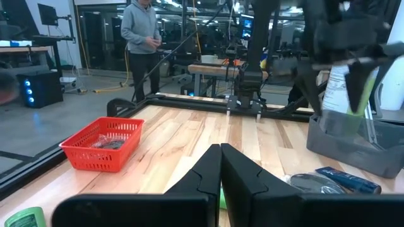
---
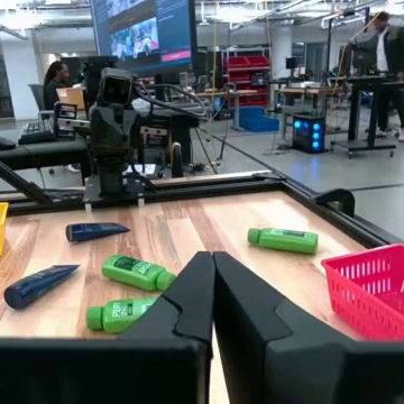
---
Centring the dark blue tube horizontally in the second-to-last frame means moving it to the left.
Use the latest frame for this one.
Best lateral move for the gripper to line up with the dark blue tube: left.
